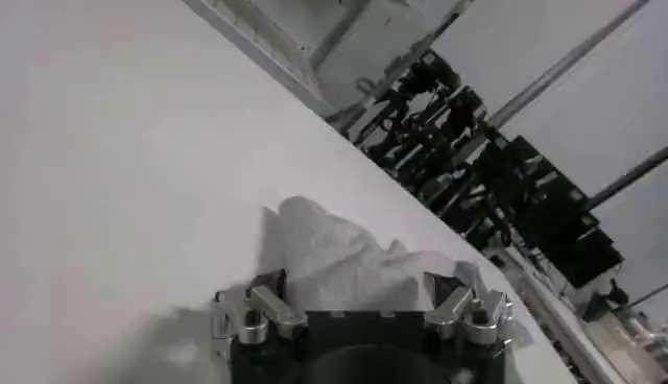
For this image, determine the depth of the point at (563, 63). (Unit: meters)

1.799 m

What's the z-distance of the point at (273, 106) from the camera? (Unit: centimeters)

44.1 cm

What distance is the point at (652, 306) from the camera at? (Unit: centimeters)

345.9 cm

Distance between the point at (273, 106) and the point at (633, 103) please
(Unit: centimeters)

252.5 cm

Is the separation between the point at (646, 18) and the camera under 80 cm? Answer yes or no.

No

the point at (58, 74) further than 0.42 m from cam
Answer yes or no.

No

